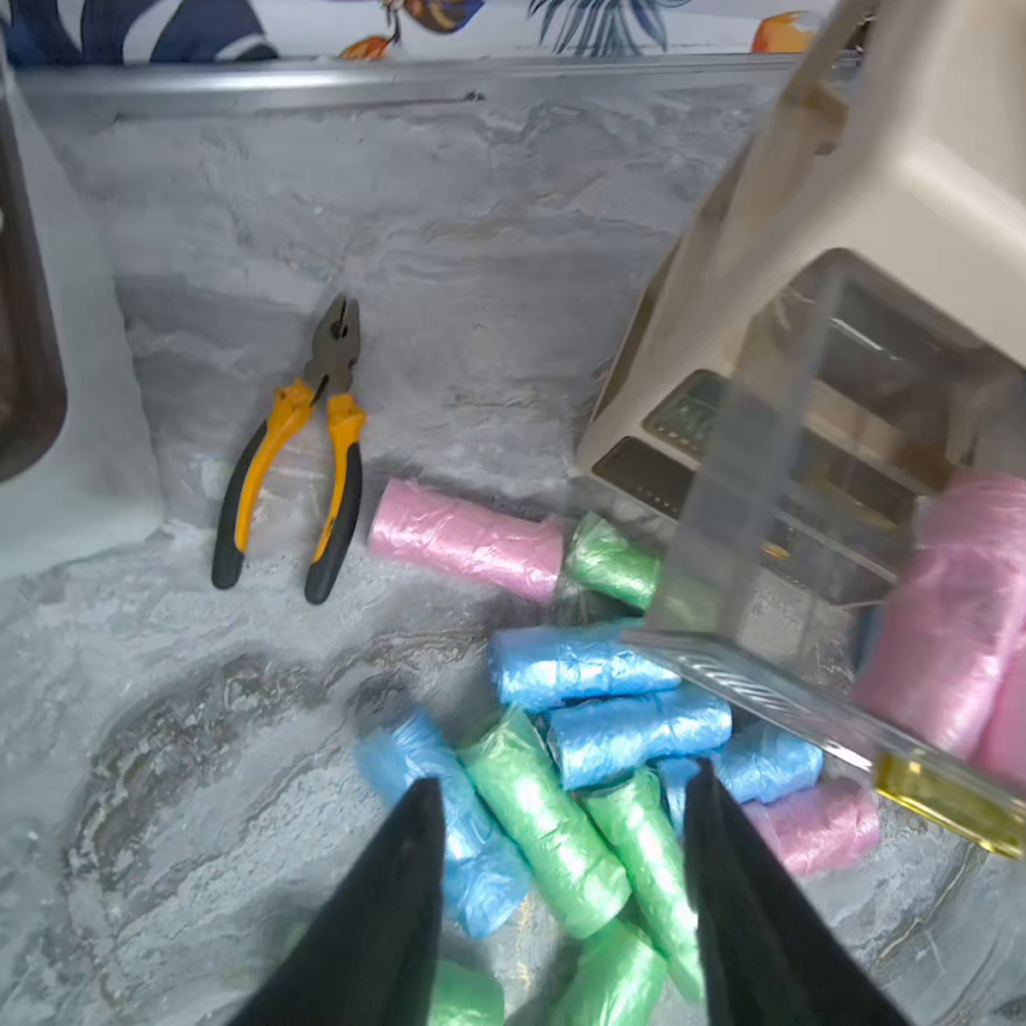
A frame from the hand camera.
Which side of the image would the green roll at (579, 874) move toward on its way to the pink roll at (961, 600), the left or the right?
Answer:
right
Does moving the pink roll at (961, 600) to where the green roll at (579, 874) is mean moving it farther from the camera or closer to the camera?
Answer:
farther
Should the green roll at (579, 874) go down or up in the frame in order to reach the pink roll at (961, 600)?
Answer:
up
